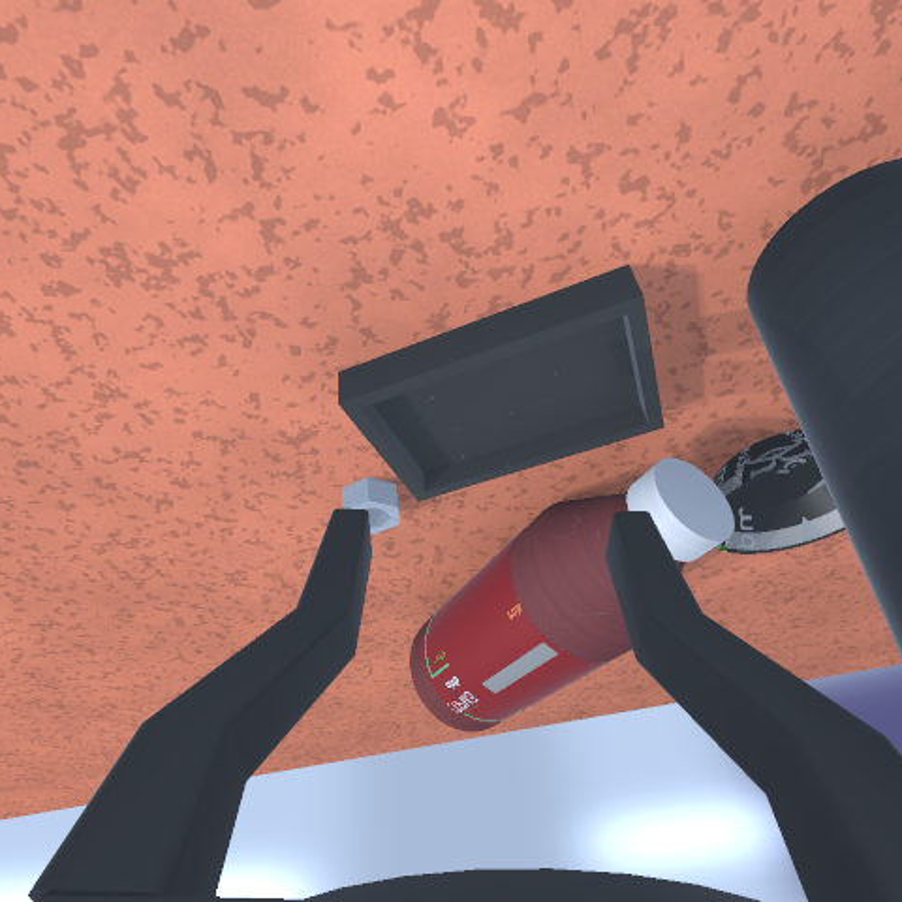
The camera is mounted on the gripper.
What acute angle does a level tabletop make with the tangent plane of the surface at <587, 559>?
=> 72 degrees
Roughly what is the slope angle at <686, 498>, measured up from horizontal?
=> 90 degrees
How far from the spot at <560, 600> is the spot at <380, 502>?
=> 6.8cm
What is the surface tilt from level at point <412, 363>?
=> 90 degrees
